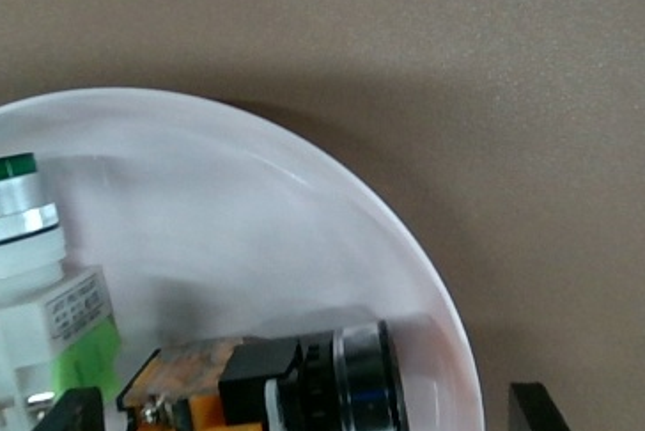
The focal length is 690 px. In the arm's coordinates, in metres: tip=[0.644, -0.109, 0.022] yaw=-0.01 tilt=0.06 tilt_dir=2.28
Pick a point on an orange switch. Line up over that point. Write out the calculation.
Orange switch: at (263, 417)
Going straight down, the gripper lands at: (306, 398)
Error right in the image: about -0.010 m
Error up in the image: about -0.004 m
Image right, in the arm's axes = (cos(yaw), sin(yaw)) = (cos(-0.01), sin(-0.01)) = (1.000, -0.010)
Image up, in the arm's axes = (-sin(yaw), cos(yaw)) = (0.010, 1.000)
Move = error right * image right + error up * image up = -0.010 * (1.000, -0.010) + (-0.004) * (0.010, 1.000) = (-0.010, -0.004) m
New position = tip + move = (0.644, -0.109) + (-0.010, -0.004) = (0.634, -0.113) m
Distance to move = sqrt((-0.010)^2 + (-0.004)^2) = 0.011 m
Lined up to begin with (within 0.02 m)? 0.011 < 0.02, so yes
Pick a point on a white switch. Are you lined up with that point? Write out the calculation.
White switch: at (9, 284)
Going straight down, the gripper lands at: (306, 398)
Error right in the image: about -0.072 m
Error up in the image: about 0.026 m
Image right, in the arm's axes = (cos(yaw), sin(yaw)) = (cos(-0.01), sin(-0.01)) = (1.000, -0.010)
Image up, in the arm's axes = (-sin(yaw), cos(yaw)) = (0.010, 1.000)
Move = error right * image right + error up * image up = -0.072 * (1.000, -0.010) + 0.026 * (0.010, 1.000) = (-0.072, 0.027) m
New position = tip + move = (0.644, -0.109) + (-0.072, 0.027) = (0.572, -0.082) m
Distance to move = sqrt((-0.072)^2 + 0.027^2) = 0.077 m
Lined up (within 0.02 m)? 0.077 >= 0.02, so no
